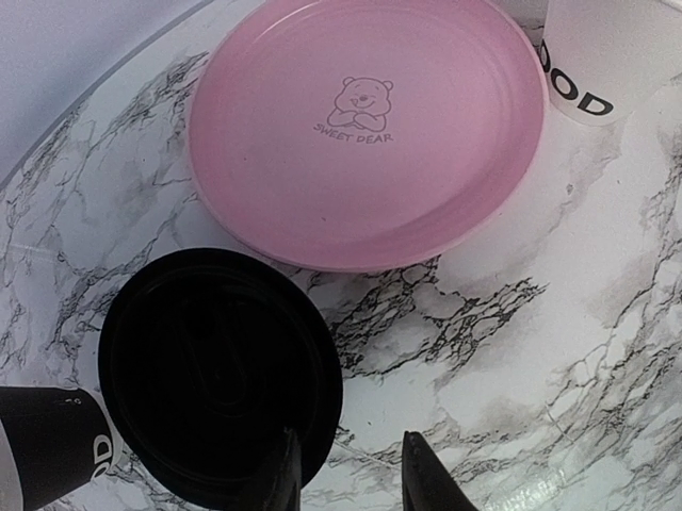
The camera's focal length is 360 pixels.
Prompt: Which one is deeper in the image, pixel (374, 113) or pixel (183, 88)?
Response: Pixel (183, 88).

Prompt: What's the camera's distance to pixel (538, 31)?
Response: Roughly 17.9 cm.

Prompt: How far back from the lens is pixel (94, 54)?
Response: Roughly 25.4 cm.

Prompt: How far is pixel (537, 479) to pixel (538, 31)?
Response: Roughly 26.7 cm.

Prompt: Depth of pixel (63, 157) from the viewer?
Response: Roughly 25.4 cm.

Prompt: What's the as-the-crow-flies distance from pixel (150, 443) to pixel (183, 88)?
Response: Roughly 23.7 cm.

